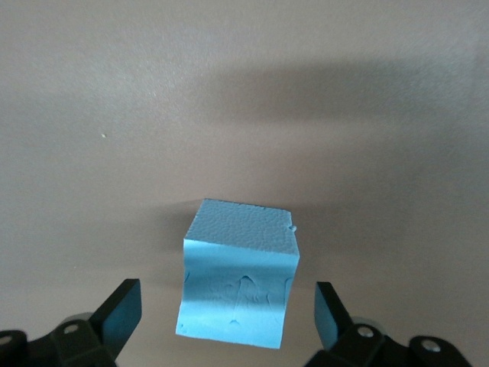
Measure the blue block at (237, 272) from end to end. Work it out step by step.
Actual size ≈ 7.7 cm
Edges: (228, 342), (247, 205)
Size in the image = √((247 - 228)² + (342 - 205)²) = 138 px
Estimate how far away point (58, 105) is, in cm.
17.9
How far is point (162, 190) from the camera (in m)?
0.193
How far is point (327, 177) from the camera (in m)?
0.186
